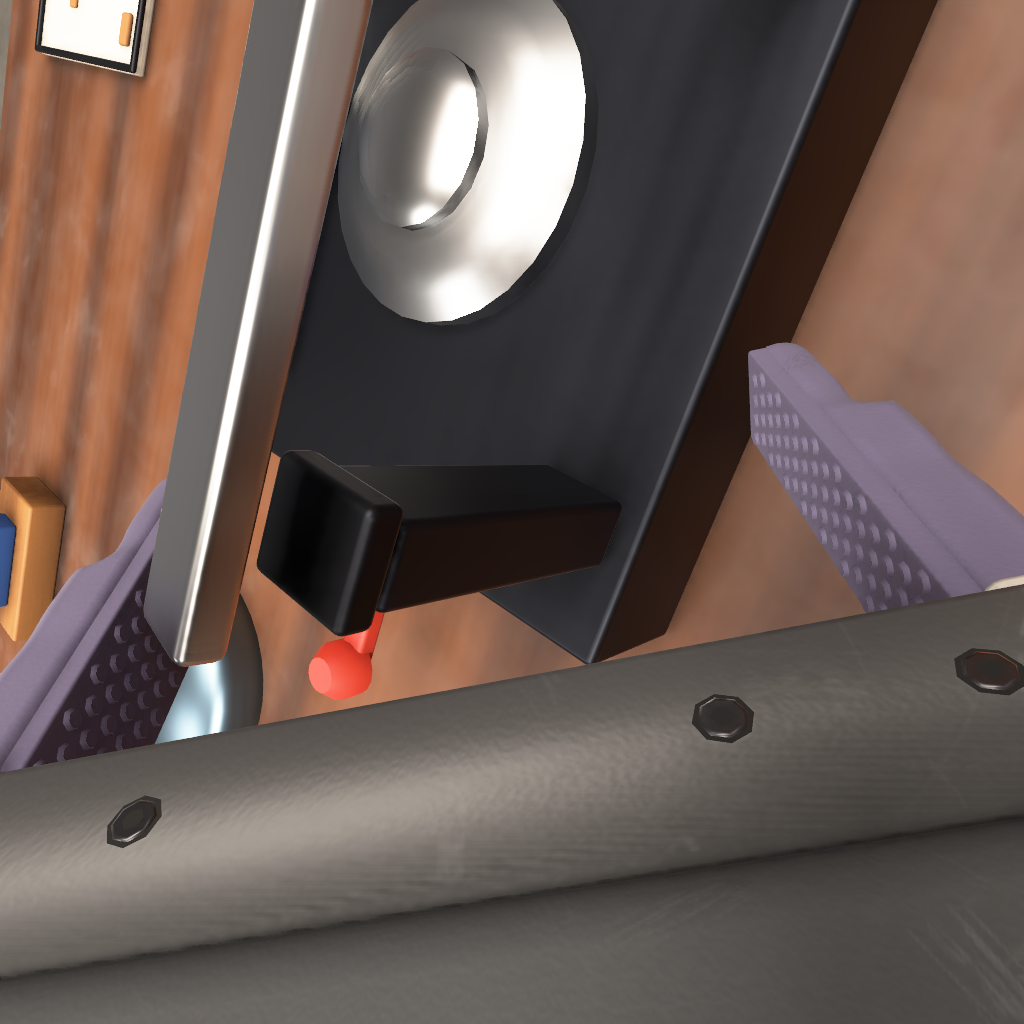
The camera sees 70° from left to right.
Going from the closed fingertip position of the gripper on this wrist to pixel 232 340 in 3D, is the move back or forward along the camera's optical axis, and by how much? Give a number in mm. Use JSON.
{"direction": "back", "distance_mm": 61}

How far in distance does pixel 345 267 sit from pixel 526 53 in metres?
0.089

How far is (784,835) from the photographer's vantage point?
5.0 centimetres

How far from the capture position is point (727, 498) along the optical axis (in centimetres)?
21.0

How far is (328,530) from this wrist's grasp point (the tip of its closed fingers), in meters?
0.043

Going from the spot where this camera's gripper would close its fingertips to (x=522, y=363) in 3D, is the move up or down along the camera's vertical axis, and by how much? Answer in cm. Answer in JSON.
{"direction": "up", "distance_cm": 2.7}

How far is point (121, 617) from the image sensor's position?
0.115m

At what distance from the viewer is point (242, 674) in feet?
1.136

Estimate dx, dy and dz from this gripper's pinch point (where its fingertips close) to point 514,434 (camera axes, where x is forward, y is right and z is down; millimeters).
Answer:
(47, 7, -9)

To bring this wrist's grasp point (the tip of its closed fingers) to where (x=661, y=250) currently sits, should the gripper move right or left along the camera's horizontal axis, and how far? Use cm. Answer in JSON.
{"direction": "right", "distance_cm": 4.2}

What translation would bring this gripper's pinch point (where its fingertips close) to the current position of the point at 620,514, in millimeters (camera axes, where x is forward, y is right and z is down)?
(29, 34, 13)

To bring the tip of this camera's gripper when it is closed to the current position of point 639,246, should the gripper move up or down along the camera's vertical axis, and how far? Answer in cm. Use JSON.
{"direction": "up", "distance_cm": 5.1}

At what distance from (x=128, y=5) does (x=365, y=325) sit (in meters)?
0.303

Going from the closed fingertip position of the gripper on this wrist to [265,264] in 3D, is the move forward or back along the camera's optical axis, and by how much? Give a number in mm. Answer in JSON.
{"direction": "back", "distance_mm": 64}

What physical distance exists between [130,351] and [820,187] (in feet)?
1.249

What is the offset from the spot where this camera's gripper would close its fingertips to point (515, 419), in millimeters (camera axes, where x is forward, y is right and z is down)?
(46, 8, -13)

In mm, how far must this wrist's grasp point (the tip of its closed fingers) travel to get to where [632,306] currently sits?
56

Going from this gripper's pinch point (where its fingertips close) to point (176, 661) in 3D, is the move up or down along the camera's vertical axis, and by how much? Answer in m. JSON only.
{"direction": "down", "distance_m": 0.034}

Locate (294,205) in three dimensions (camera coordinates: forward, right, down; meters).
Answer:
(0.087, -0.026, -0.036)

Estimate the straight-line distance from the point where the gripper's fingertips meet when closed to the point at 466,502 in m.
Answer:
0.016
